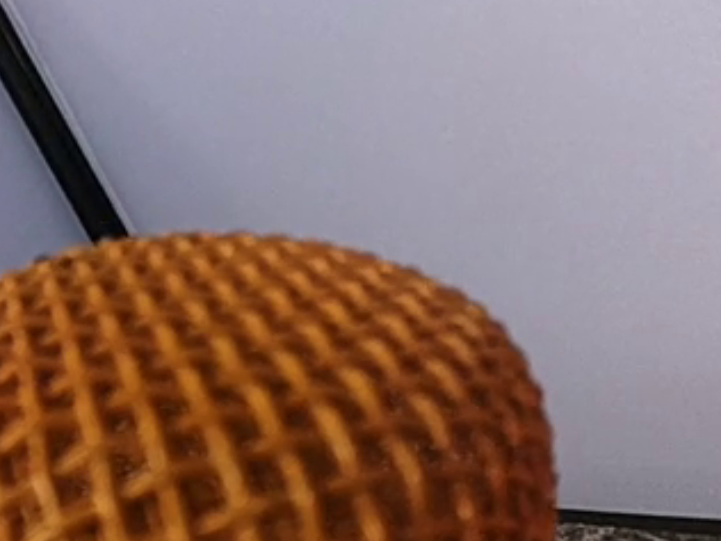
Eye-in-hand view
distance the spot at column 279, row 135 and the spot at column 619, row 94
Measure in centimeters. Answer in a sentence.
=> The distance of the spot at column 279, row 135 from the spot at column 619, row 94 is about 28.3 cm.
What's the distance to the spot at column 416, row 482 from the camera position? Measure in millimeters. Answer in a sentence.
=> The camera is separated from the spot at column 416, row 482 by 56 mm.
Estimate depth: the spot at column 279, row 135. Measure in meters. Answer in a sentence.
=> From the lens, the spot at column 279, row 135 is about 0.633 m away.
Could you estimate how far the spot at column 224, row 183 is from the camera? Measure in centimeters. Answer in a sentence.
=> The distance between the lens and the spot at column 224, row 183 is 69.7 cm.
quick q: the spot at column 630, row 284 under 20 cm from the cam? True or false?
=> false
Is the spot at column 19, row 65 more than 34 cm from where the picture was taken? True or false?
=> true
